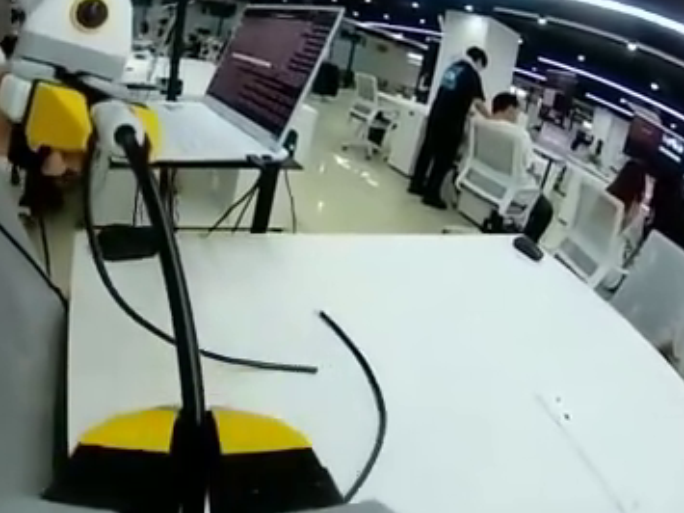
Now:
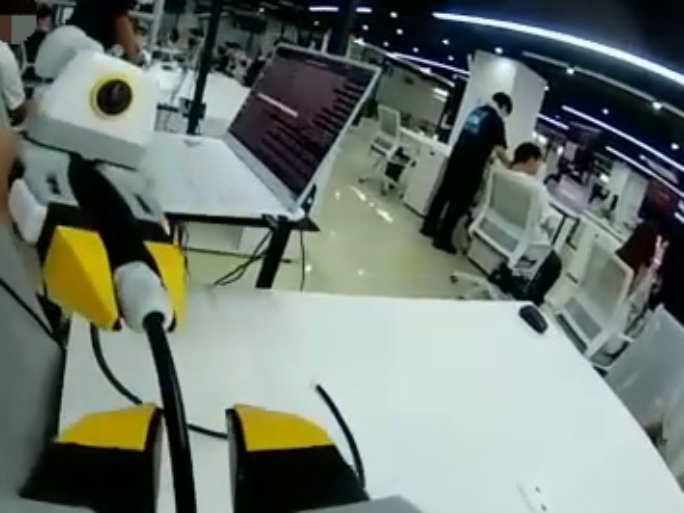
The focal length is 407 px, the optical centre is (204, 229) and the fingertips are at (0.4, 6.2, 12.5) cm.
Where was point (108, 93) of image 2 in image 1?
[87, 9]
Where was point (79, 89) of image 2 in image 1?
[60, 8]
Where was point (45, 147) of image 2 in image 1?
[31, 60]
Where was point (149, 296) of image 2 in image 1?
[121, 115]
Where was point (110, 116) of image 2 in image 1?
[89, 30]
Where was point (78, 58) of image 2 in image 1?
out of view
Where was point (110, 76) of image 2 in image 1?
out of view
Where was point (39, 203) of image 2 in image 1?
[24, 80]
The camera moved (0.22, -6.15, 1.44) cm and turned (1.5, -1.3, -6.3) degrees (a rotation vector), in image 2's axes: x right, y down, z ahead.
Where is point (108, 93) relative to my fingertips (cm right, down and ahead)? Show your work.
In image 1: (87, 9)
Lens distortion: too large to triangulate
Depth by eye ≈ 23.7 cm
Right of the camera ≈ -5.9 cm
Down from the camera ≈ -8.4 cm
From the fingertips = (right, down, depth) - fingertips = (-5.9, -8.4, 23.7) - (0.4, 6.2, 12.5) = (-6.3, -14.6, 11.2) cm
Between the fingers? no
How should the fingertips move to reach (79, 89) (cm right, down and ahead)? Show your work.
In image 1: (60, 8)
Lens distortion: too large to triangulate
Depth by eye ≈ 22.8 cm
Right of the camera ≈ -7.5 cm
Down from the camera ≈ -8.5 cm
From the fingertips = (right, down, depth) - fingertips = (-7.5, -8.5, 22.8) - (0.4, 6.2, 12.5) = (-7.9, -14.7, 10.3) cm
Between the fingers? no
